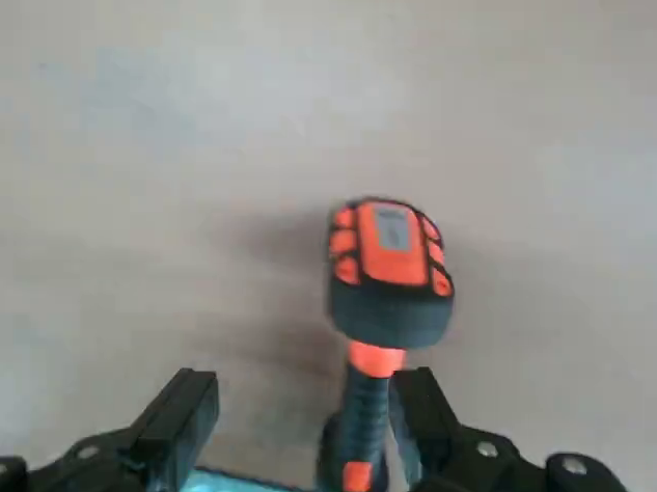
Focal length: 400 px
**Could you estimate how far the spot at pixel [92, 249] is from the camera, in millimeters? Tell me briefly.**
That's 285 millimeters.

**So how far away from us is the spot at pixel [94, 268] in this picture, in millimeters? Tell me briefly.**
287 millimeters.

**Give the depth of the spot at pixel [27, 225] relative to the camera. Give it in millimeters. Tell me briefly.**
I'd estimate 282 millimeters.

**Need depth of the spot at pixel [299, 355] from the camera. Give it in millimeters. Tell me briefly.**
300 millimeters, roughly.

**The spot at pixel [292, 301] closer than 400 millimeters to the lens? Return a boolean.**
True

